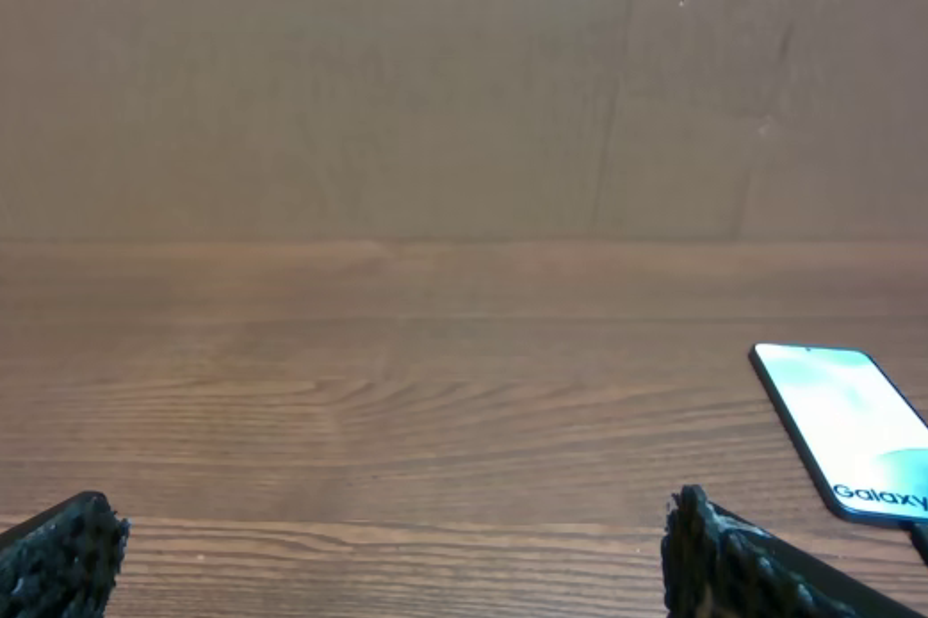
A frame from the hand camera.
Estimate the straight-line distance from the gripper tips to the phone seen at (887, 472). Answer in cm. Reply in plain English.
About 34.7 centimeters straight-line.

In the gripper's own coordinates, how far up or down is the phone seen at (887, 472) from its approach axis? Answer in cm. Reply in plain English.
Go 14.0 centimeters down.

